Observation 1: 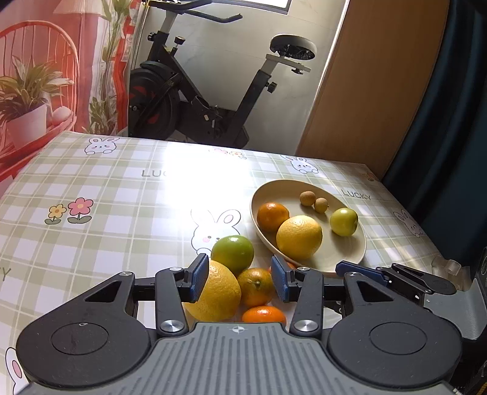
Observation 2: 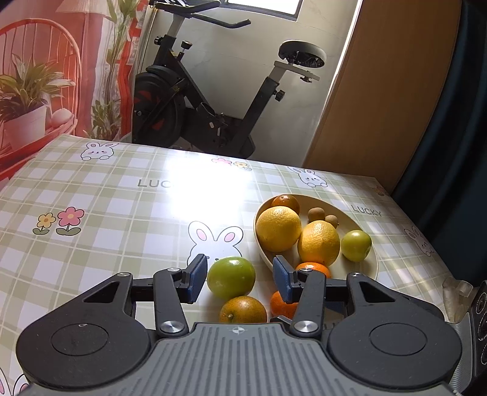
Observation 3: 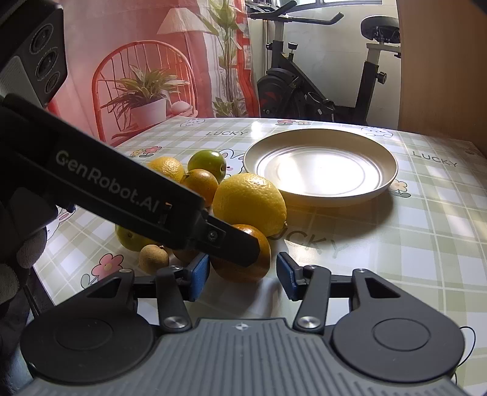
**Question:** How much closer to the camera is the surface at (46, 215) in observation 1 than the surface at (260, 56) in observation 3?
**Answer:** 1.113 m

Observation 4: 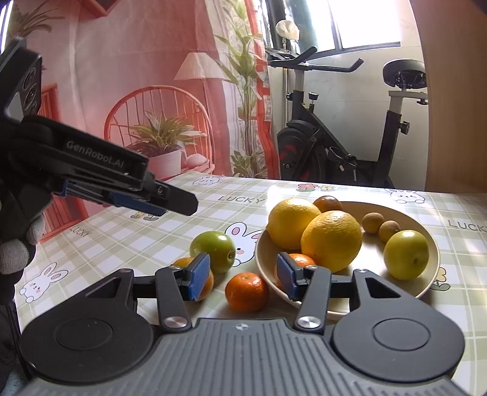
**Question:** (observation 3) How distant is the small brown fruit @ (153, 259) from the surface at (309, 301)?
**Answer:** 0.139 m

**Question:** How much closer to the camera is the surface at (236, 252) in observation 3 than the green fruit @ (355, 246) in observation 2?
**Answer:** 0.164 m

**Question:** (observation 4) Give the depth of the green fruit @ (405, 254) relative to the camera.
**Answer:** 0.152 m

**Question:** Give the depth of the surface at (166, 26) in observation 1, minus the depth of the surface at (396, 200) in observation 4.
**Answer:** 0.501 m

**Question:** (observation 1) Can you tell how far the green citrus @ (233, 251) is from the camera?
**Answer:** 0.234 m

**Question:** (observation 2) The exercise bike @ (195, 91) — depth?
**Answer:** 0.981 m

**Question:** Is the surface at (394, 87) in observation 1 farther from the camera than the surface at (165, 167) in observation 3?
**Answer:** yes

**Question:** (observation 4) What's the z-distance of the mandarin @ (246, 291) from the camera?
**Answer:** 0.171 m

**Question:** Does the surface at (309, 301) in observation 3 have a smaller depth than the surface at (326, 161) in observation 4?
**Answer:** yes

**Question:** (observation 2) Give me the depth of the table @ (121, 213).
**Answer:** 0.279 m

